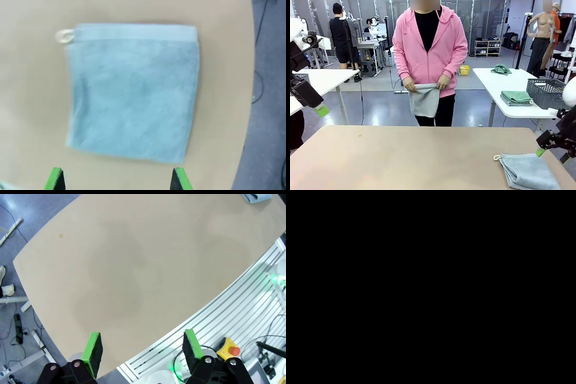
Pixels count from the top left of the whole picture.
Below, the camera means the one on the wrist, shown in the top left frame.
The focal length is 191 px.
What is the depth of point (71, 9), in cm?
25.7
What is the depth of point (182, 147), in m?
0.25
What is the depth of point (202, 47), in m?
0.22
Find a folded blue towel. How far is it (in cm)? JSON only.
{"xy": [133, 91], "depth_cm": 24.5}
